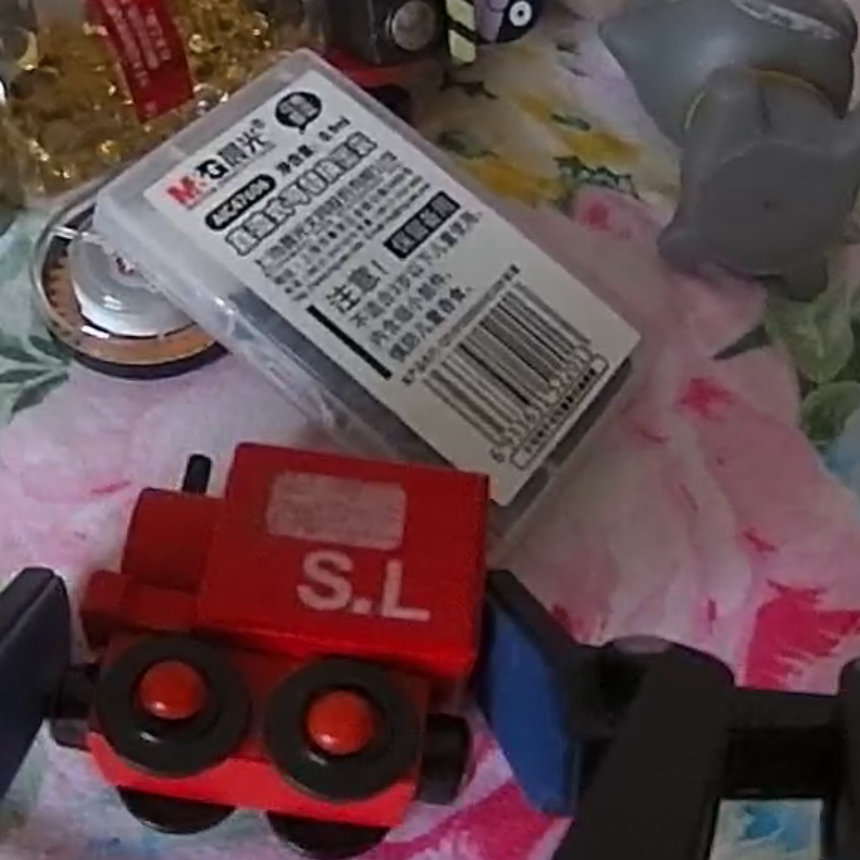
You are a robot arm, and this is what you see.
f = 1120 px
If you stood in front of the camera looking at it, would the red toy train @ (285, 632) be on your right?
yes
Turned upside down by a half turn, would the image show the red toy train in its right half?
yes
